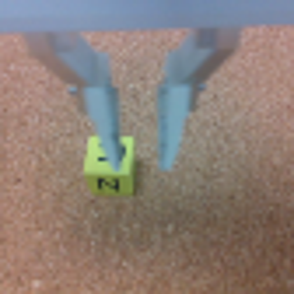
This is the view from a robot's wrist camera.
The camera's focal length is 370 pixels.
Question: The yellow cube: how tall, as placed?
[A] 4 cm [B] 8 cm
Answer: [A]

